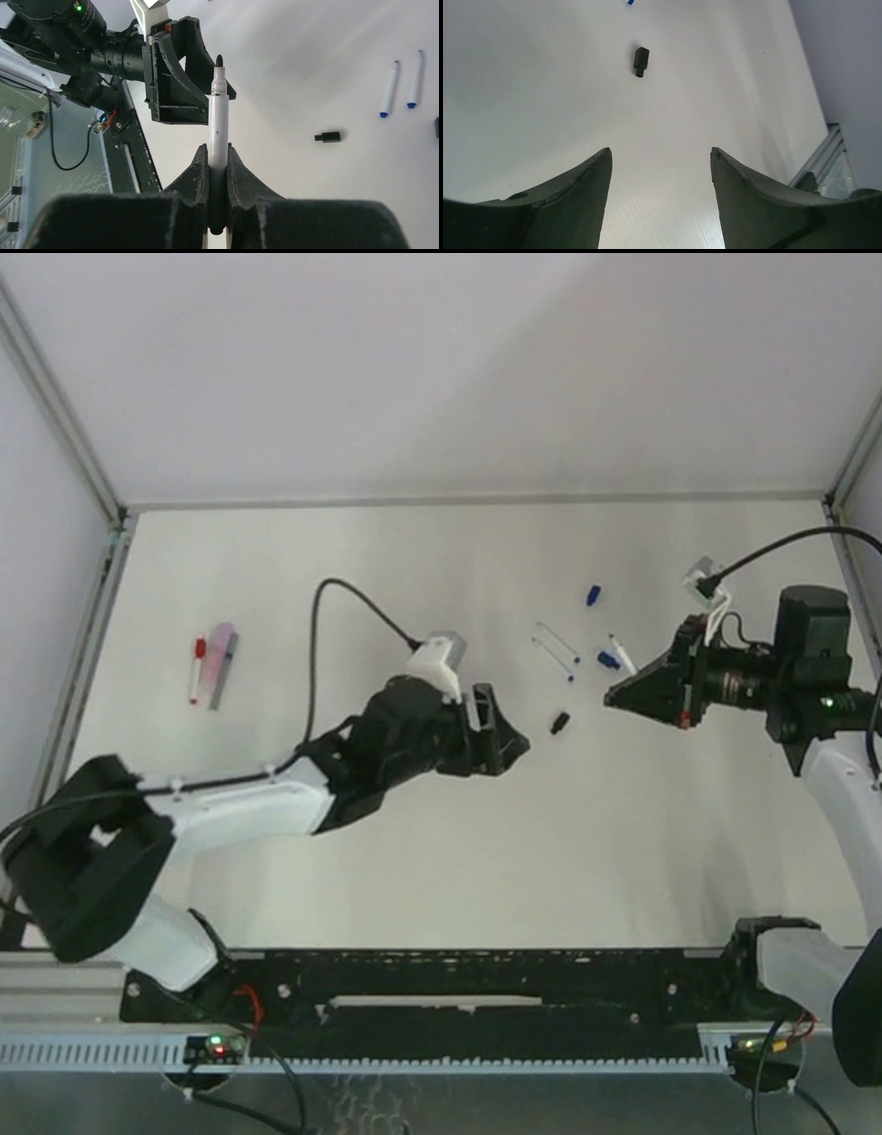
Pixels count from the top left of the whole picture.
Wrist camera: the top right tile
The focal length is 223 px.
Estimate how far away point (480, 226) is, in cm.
4.6
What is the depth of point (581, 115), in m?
0.220
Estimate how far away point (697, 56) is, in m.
0.319
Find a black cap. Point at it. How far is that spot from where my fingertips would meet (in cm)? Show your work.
Where the fingertips would meet: at (660, 151), depth ≈ 14.9 cm
Black cap: at (640, 62), depth ≈ 25.5 cm
Ahead = object depth − fingertip depth = 25.5 − 14.9 = 10.6 cm
Right of the fingertips ≈ -2.4 cm
Down from the fingertips ≈ -9.0 cm
Total distance = √(ahead² + right² + down²) = √(10.6² + (-2.4)² + (-9.0)²) = 14.1 cm
